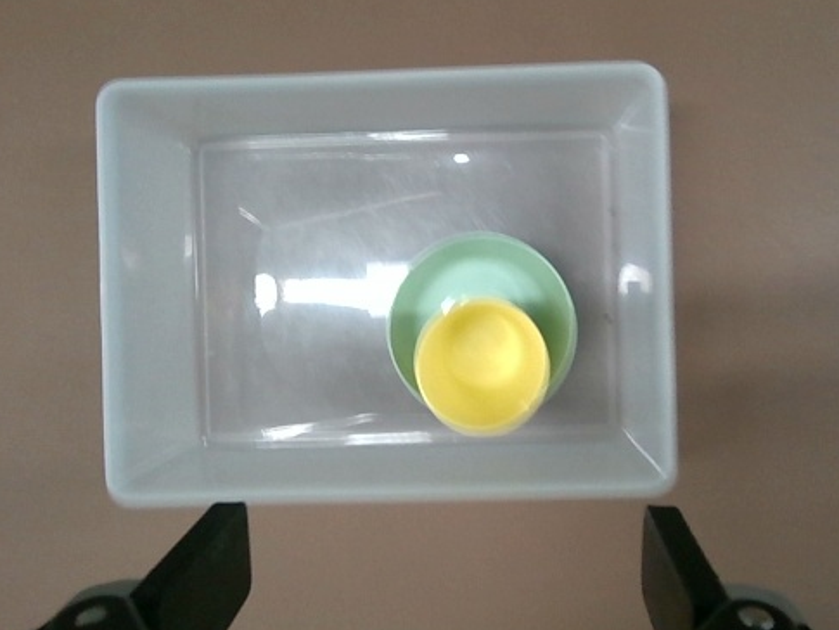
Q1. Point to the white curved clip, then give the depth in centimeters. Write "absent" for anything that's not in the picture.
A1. absent

